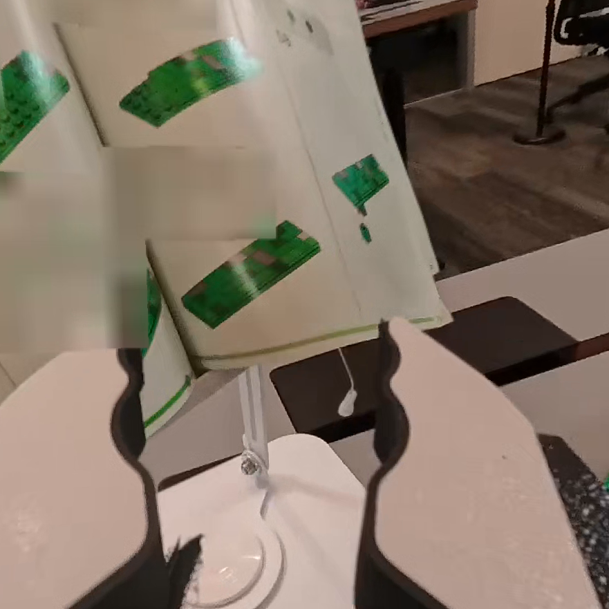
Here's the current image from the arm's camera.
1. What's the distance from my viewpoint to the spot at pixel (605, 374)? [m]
0.458
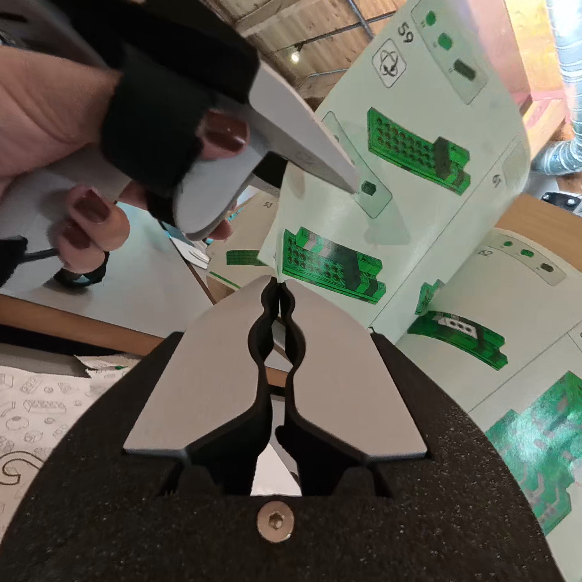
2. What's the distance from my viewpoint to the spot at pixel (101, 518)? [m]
0.050
